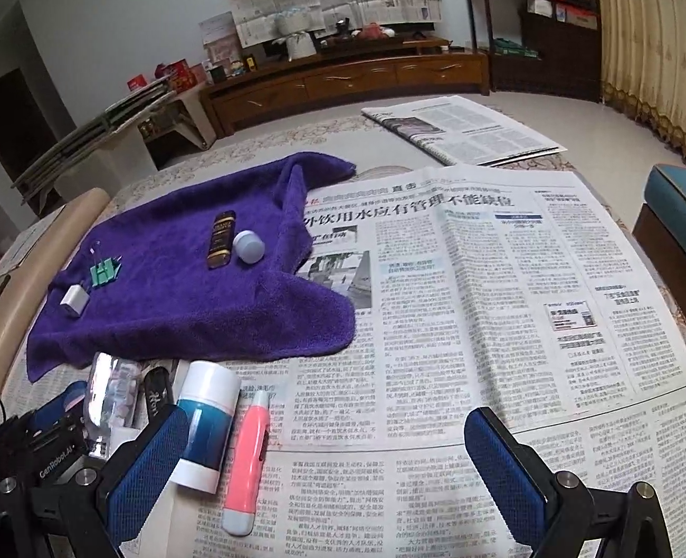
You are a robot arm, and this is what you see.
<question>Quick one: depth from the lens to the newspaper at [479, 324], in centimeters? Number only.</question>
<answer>19.3</answer>
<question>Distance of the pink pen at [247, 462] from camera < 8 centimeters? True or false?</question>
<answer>False</answer>
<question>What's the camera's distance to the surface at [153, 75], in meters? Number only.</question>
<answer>1.851</answer>
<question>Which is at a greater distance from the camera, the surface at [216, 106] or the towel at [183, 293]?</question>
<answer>surface at [216, 106]</answer>
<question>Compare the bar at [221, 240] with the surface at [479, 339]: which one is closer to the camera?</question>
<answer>surface at [479, 339]</answer>
